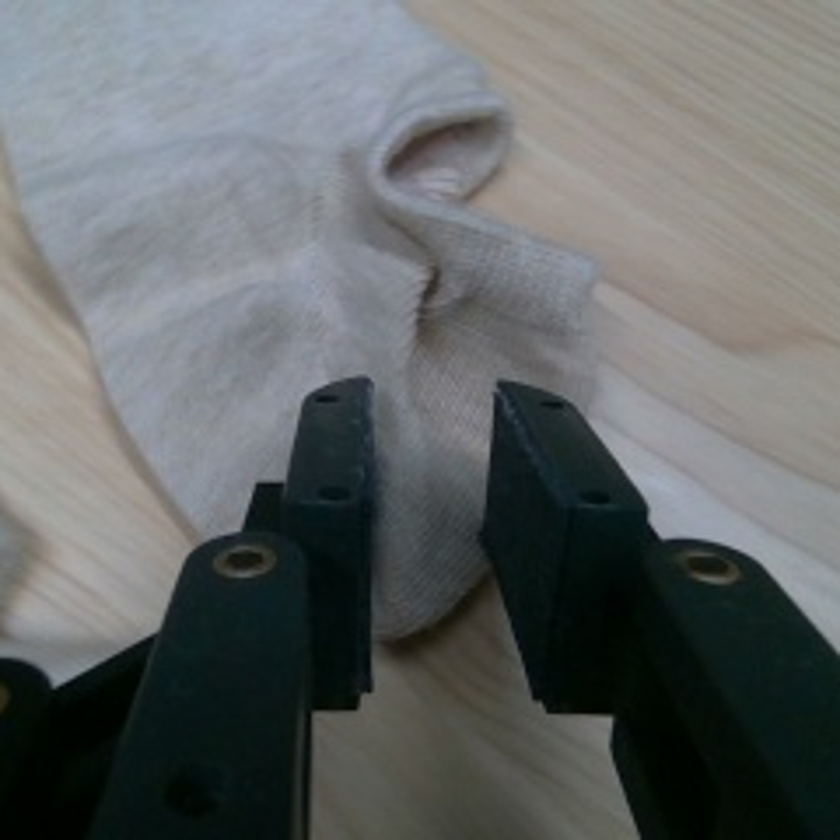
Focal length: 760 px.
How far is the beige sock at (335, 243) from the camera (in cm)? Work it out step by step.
Physical size ≈ 7.5 cm
Opposite edges: (98, 362), (496, 163)
Size in the image = √((496 − 98)² + (362 − 163)²) = 445 px
Distance = focal length × physical size / size in the image = 760 × 7.5 / 445 = 12.8 cm
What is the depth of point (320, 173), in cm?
12.4
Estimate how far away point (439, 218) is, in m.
0.112
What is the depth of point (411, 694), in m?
0.103
